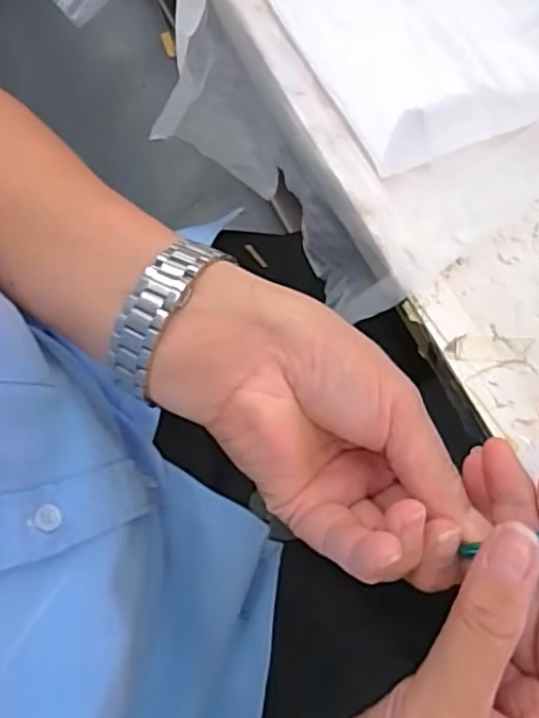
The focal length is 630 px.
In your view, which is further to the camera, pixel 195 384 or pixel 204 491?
pixel 204 491

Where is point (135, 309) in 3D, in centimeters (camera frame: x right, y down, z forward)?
(-5.2, -2.2, 26.0)

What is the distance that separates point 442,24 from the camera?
1.190 ft

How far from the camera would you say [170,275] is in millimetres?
262

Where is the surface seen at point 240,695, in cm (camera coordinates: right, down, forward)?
(-1.3, 19.0, 40.7)

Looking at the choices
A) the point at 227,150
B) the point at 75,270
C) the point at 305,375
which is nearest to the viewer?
the point at 305,375

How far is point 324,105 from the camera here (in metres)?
0.363

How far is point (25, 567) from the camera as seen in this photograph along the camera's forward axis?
265mm

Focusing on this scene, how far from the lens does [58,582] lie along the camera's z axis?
0.275m

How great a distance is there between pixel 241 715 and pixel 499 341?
26.1cm

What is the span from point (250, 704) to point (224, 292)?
0.273 meters

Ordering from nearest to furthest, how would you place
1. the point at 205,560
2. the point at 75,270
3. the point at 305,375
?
the point at 305,375 → the point at 75,270 → the point at 205,560

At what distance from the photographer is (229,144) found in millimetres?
490

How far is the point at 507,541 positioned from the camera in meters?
0.223

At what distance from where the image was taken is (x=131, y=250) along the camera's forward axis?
0.277 meters

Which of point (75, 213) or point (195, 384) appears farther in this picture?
point (75, 213)

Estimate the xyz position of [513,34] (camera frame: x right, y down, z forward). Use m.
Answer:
(0.154, -0.205, 0.354)

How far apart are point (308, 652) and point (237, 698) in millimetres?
55

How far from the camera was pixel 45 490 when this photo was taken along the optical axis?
0.279 m

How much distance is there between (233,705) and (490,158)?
1.136 feet

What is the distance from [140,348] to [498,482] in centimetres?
15.6

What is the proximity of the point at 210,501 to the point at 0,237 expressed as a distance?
0.666ft
